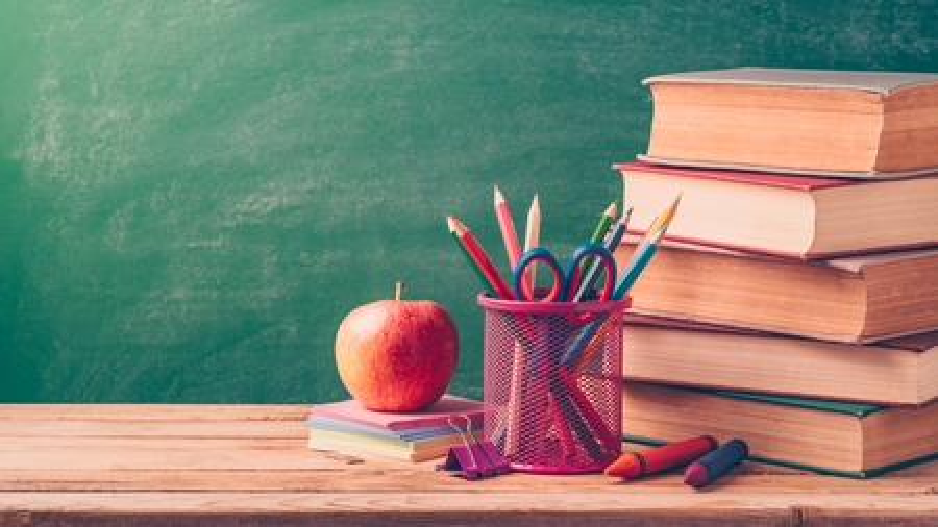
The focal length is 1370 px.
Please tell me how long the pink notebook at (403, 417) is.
107 mm
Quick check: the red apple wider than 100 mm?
no
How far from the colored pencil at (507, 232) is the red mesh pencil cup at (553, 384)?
95 mm
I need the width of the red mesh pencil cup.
78 mm
